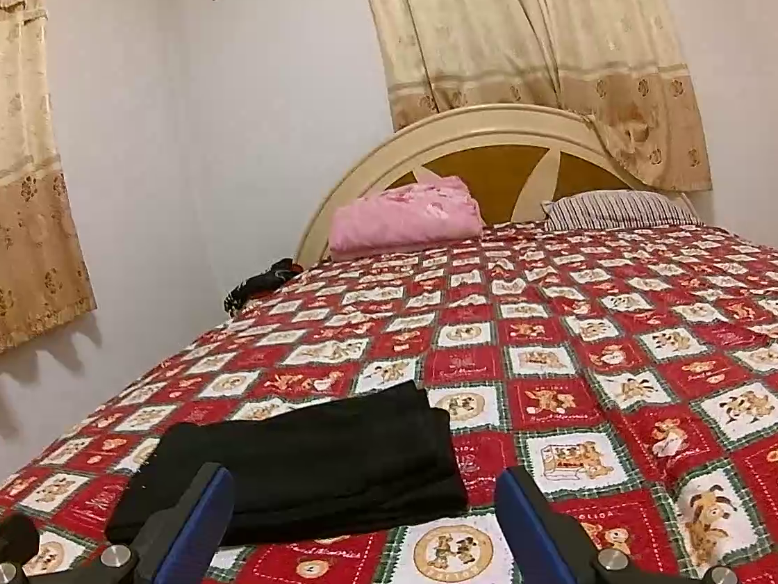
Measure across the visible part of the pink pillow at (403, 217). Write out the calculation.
True size: about 56.2 cm
Endpoints: (330, 233), (477, 203)
Size in the image = sqrt((477 - 330)^2 + (233 - 203)^2) = 150 px
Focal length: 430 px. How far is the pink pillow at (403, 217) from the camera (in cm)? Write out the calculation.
Depth = focal length * true size / size in the image = 430 * 56.2 / 150 = 161.1 cm
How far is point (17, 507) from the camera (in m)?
0.361
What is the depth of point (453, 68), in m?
1.560
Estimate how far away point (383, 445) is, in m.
0.317
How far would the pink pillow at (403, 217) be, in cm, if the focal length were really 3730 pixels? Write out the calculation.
Depth = focal length * true size / size in the image = 3730 * 56.2 / 150 = 1397.5 cm
